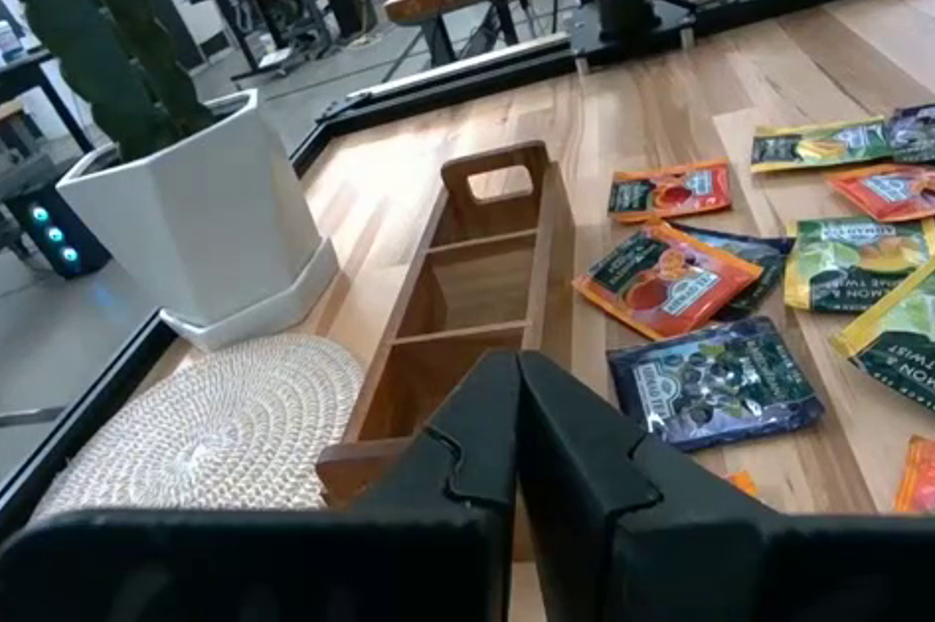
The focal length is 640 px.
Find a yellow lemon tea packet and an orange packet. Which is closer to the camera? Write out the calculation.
Yellow lemon tea packet: at (852, 255), depth ~ 30.8 cm
Orange packet: at (673, 190), depth ~ 41.9 cm
Compare the depths: 30.8 < 41.9
Answer: yellow lemon tea packet
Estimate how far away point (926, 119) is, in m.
0.383
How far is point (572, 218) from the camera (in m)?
0.435
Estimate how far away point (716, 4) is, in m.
0.644
